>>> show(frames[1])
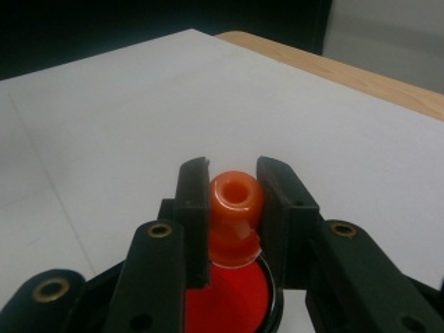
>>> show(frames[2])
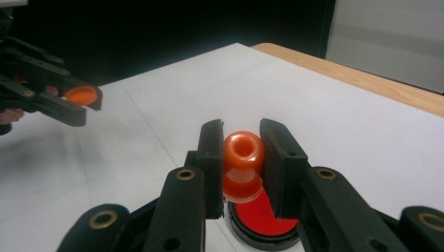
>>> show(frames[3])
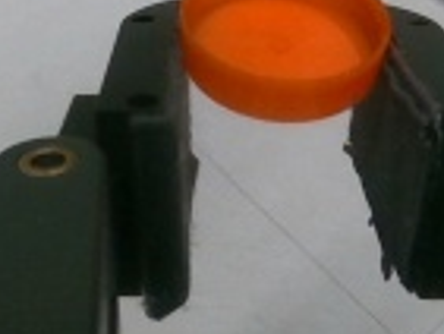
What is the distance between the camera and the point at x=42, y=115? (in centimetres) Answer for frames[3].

The camera is 18.7cm from the point at x=42, y=115.

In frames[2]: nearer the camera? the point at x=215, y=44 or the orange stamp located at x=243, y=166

The closer one is the orange stamp located at x=243, y=166.

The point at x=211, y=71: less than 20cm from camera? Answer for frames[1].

Nope.

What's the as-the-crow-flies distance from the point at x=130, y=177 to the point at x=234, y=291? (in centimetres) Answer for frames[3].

About 8.3cm, straight-line.

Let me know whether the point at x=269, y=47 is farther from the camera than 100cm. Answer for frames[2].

Nope.

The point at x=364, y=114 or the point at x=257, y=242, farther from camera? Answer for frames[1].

The point at x=364, y=114 is further.

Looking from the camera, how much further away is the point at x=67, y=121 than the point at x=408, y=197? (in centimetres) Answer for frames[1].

Around 8.4cm, I think.

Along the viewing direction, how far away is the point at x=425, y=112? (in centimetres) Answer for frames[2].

29.1cm.

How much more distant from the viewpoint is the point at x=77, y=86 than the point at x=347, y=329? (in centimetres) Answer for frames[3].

The point at x=77, y=86 is farther by 3.5cm.

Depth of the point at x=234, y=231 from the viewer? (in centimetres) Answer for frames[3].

It's roughly 17.0cm from the lens.

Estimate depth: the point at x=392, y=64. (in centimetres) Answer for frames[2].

Its depth is about 135.8cm.

